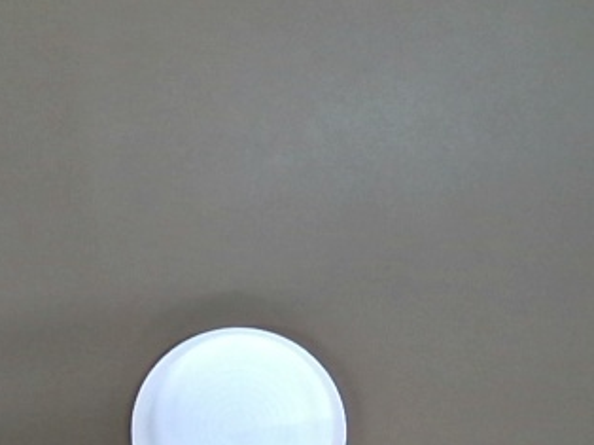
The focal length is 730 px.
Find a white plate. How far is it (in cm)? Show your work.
Position in the image: (237, 404)
Edges: (131, 431), (345, 431)
Span in pixels = 345 − 131 = 214 px
Physical span ≈ 18.5 cm
Distance = focal length × physical span ÷ span in pixels = 730 × 18.5 ÷ 214 = 63.1 cm
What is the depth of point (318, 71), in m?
0.60
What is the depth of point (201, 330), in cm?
63.5
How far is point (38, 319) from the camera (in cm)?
63.6
